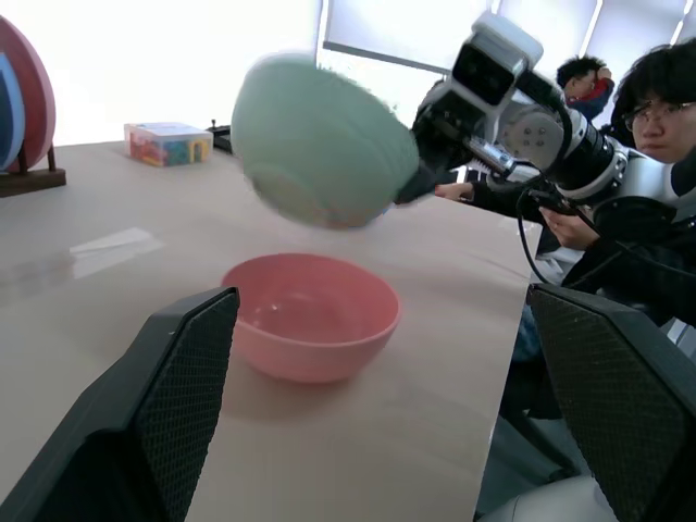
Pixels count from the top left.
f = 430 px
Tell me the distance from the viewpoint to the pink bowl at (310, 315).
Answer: Along the camera's viewing axis, the pink bowl at (310, 315) is 14.3 inches out.
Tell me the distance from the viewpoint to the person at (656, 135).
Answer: Along the camera's viewing axis, the person at (656, 135) is 34.4 inches out.
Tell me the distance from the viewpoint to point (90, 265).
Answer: Along the camera's viewing axis, point (90, 265) is 16.0 inches out.
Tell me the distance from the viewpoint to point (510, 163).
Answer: Along the camera's viewing axis, point (510, 163) is 12.9 inches out.
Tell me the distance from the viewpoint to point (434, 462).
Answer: Along the camera's viewing axis, point (434, 462) is 10.3 inches out.
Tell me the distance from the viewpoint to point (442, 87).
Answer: Along the camera's viewing axis, point (442, 87) is 12.6 inches out.
